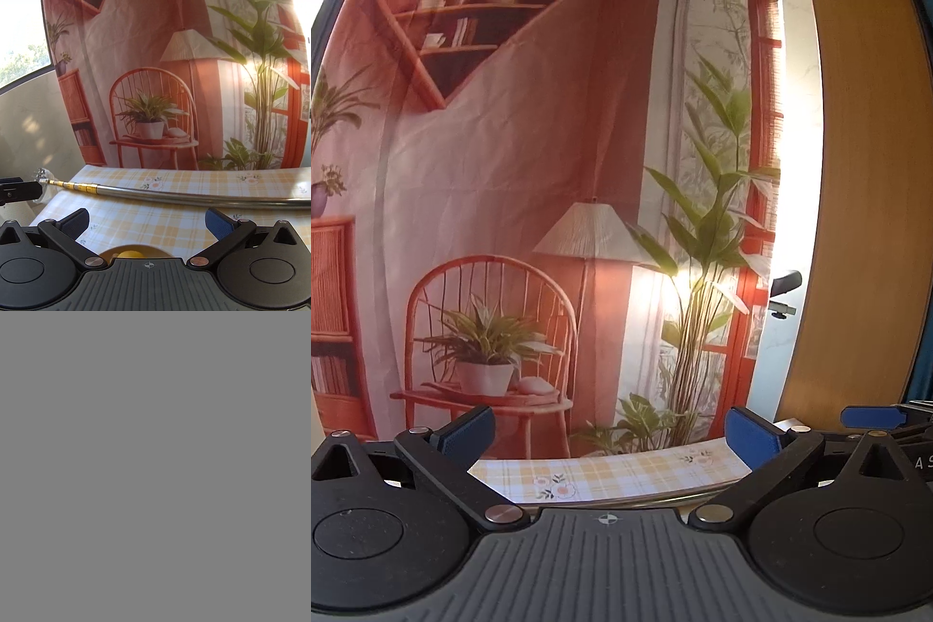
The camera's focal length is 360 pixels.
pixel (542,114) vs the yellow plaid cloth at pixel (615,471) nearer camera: yellow plaid cloth at pixel (615,471)
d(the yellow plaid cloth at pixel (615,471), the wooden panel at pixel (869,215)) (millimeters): 759
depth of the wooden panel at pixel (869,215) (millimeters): 648
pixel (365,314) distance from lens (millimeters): 691
